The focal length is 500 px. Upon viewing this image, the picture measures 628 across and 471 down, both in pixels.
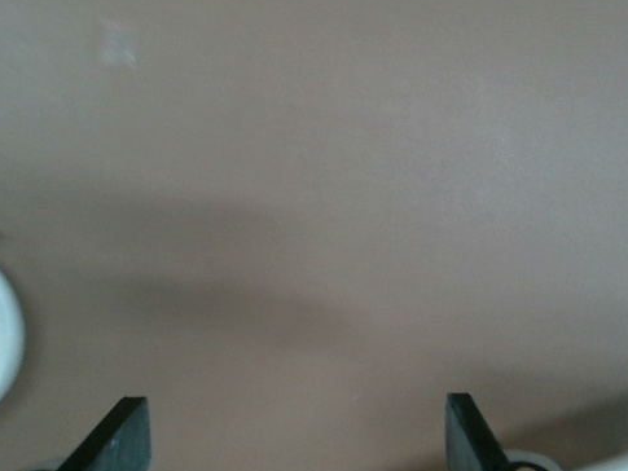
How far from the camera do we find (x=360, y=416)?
39.2 cm

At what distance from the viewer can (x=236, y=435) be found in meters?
0.395

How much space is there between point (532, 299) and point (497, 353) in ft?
0.163

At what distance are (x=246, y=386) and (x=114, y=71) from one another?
0.826 feet

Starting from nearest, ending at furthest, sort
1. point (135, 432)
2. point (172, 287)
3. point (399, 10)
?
point (135, 432), point (399, 10), point (172, 287)

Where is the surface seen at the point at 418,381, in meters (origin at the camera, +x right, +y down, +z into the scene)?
(0.081, 0.112, 0.388)

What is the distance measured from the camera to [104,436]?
0.423ft

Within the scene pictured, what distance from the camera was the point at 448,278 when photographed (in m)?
0.377

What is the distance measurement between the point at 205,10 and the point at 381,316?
0.844ft

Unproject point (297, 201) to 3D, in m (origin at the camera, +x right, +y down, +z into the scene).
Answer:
(-0.012, -0.025, 0.370)

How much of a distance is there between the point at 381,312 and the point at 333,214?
8.3cm

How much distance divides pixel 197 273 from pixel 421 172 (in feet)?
0.598

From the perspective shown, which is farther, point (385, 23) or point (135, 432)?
point (385, 23)

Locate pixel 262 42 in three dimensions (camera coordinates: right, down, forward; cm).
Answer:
(-3.7, -13.9, 35.5)

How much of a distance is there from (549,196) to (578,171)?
28mm

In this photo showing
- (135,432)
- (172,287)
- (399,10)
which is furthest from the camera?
(172,287)

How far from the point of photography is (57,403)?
39.3 centimetres

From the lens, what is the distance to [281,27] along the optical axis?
354 mm

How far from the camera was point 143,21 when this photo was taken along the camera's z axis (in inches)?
13.94

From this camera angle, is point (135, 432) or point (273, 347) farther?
point (273, 347)

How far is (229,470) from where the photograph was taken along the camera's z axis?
0.399m

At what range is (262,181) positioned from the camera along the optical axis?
1.209 feet

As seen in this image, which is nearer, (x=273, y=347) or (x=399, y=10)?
(x=399, y=10)
